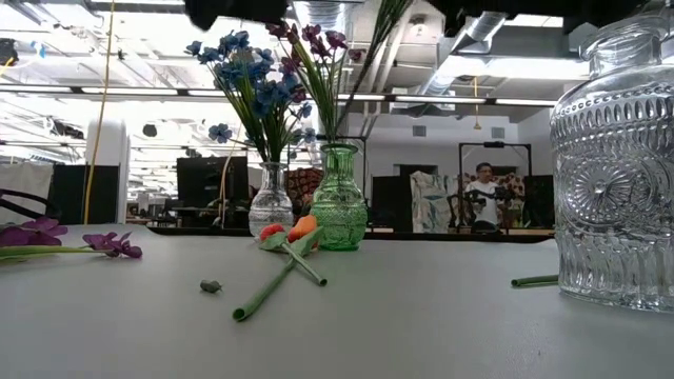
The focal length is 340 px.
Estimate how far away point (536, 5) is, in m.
0.395
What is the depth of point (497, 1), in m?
0.395
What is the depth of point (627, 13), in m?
0.394
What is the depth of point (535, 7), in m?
0.398
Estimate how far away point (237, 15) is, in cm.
33.4
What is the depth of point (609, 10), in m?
0.392
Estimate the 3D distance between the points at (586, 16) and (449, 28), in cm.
15.3
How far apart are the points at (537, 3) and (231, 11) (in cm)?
33.9
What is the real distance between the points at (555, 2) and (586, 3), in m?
0.030
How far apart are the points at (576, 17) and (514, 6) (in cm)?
6.8
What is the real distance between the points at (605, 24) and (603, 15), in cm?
1.8
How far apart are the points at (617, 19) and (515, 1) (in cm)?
12.8
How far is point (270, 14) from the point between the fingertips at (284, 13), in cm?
1.9
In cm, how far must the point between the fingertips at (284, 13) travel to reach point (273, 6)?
1.9
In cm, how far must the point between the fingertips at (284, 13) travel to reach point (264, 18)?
2.2
